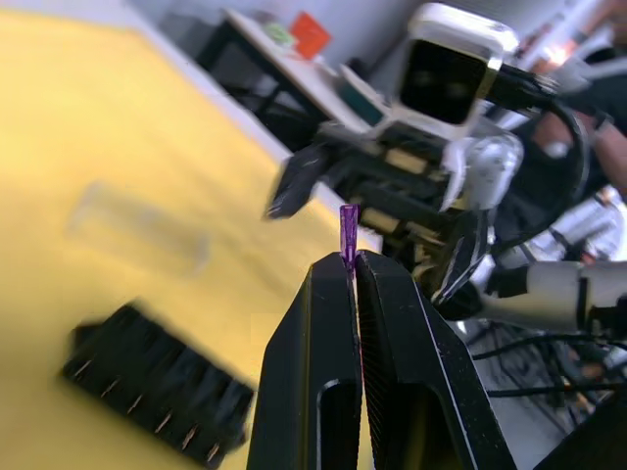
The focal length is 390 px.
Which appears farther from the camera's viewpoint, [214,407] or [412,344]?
[214,407]

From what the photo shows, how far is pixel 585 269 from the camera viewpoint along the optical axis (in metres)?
0.353

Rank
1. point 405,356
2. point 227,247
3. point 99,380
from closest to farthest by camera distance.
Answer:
point 405,356 → point 99,380 → point 227,247

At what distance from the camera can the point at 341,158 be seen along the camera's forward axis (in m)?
0.216

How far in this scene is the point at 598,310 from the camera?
32.5 cm

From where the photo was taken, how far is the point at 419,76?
197 millimetres

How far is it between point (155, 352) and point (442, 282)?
5.62 inches

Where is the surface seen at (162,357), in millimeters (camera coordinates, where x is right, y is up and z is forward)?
(-76, -65, 194)

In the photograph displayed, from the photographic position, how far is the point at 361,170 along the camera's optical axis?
0.212 m

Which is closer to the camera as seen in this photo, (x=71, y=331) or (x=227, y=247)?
(x=71, y=331)

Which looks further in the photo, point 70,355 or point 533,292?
point 533,292

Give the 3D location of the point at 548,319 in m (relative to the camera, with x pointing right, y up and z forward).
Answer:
(0.217, -0.084, 0.355)

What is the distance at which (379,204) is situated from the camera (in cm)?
21.2

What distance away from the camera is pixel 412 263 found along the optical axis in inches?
8.38

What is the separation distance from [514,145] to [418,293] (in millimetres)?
207

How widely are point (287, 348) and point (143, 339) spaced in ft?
0.522

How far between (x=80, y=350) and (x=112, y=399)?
28 millimetres

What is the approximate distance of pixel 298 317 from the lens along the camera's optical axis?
0.228 ft

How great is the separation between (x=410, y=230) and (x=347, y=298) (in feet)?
0.484

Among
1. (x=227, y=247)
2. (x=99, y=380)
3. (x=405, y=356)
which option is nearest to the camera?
(x=405, y=356)

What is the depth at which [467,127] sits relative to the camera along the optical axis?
20.5 cm

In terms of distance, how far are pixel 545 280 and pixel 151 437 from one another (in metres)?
0.349

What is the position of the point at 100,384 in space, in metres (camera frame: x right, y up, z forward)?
(-0.100, -0.073, 0.180)
